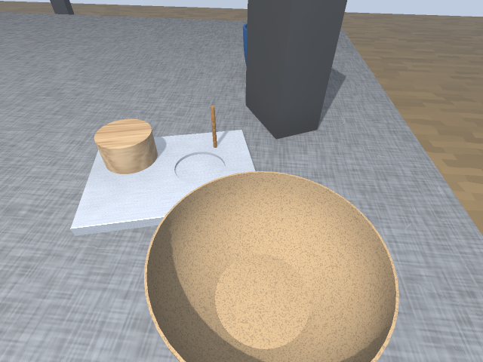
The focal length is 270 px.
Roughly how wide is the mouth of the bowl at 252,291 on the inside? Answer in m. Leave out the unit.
0.13
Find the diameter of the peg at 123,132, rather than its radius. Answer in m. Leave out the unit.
0.05
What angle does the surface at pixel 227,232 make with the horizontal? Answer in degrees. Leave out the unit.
45
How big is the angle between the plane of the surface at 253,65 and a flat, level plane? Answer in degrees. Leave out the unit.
90
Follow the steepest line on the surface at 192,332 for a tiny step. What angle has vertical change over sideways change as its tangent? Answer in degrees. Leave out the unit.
51
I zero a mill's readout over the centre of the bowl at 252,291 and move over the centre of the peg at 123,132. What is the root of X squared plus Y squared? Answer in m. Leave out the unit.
0.19
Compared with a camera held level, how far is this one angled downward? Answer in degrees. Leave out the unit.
43
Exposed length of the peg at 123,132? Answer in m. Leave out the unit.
0.03
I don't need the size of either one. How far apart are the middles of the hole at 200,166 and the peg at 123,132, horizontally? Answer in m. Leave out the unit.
0.07
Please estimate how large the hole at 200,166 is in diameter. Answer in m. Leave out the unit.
0.05
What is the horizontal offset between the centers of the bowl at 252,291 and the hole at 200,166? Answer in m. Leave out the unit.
0.14
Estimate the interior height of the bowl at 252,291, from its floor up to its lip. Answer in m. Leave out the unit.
0.06
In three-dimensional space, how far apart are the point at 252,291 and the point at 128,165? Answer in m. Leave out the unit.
0.16
